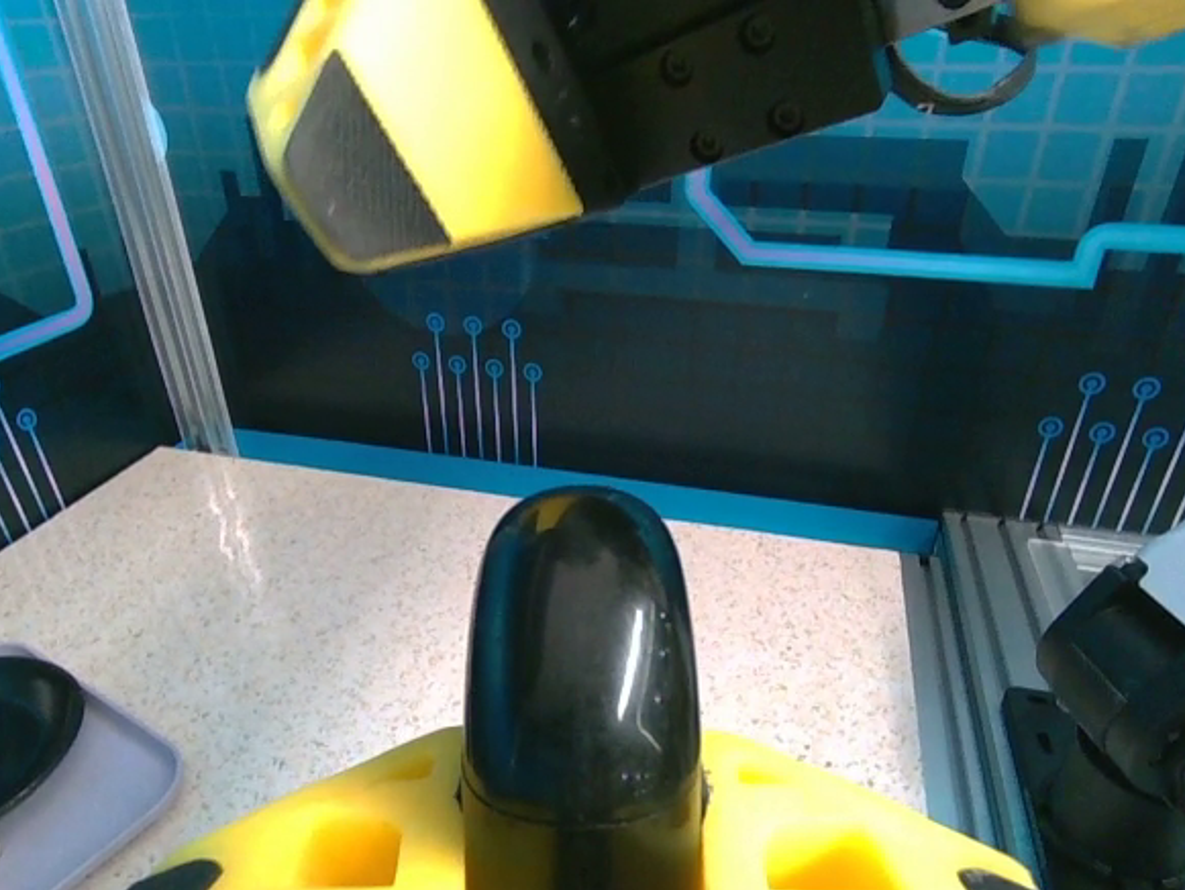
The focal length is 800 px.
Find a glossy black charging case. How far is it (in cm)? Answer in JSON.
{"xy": [580, 695], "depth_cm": 5.9}
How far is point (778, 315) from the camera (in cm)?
62.9
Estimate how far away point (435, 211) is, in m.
0.115
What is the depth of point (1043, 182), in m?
0.537
